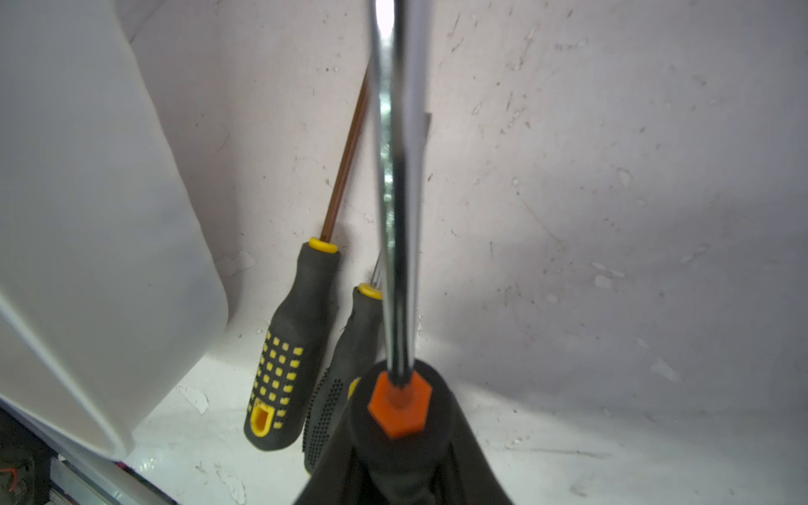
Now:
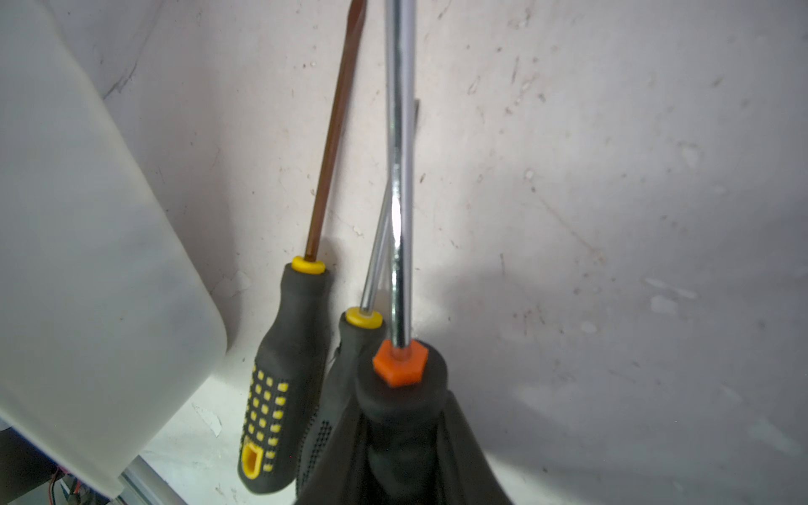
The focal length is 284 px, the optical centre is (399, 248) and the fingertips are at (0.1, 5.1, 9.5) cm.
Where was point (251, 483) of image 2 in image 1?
[260, 441]
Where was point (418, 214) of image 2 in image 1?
[425, 207]
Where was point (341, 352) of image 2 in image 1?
[354, 319]
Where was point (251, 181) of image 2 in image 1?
[263, 166]
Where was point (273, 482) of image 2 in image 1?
[282, 438]
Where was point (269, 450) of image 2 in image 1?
[280, 409]
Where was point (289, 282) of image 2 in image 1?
[307, 258]
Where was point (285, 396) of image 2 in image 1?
[299, 359]
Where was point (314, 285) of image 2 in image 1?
[329, 262]
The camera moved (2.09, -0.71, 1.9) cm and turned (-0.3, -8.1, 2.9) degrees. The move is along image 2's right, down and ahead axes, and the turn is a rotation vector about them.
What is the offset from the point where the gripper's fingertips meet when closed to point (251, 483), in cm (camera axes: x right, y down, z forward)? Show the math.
Same point in image 1: (260, 441)
Lens distortion: small
Corrected for the turn = (260, 441) rotated by (0.3, 8.1, -2.9) degrees = (316, 434)
Disparity in x = 316 - 251 = 65 px
Pixels from centre = 316 - 399 = -83 px
Depth = (focal length × move right - pixels from centre × move ahead) / disparity = (284 × 2.09 - (-83) × 1.9) / 65 = (593.56 - (-157.7)) / 65 = 751.26 / 65 = 11.6 cm
Right of the camera ≈ -6.1 cm
Down from the camera ≈ 9.0 cm
Offset = (right, down, depth) - fingertips = (-6.1, 9.0, 11.6) - (0.1, 5.1, 9.5) = (-6.2, 3.9, 2.1) cm
If I closed now, would that point be between the fingertips? no
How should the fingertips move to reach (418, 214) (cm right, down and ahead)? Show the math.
Same point in image 1: (425, 207)
Lens distortion: small
Corrected for the turn = (425, 207) rotated by (0.3, 8.1, -2.9) degrees = (464, 202)
Disparity in x = 464 - 418 = 46 px
Pixels from centre = 464 - 399 = 65 px
Depth = (focal length × move right - pixels from centre × move ahead) / disparity = (284 × 2.09 - 65 × 1.9) / 46 = (593.56 - 123.5) / 46 = 470.06 / 46 = 10.2 cm
Right of the camera = (x - centre x) × depth / focal length = (418 - 399) × 10.2 / 284 = 0.7 cm
Down from the camera = (y - centre y) × depth / focal length = (214 - 248) × 10.2 / 284 = -1.2 cm
Offset = (right, down, depth) - fingertips = (0.7, -1.2, 10.2) - (0.1, 5.1, 9.5) = (0.6, -6.3, 0.7) cm
If I closed now, would that point be between the fingertips? no
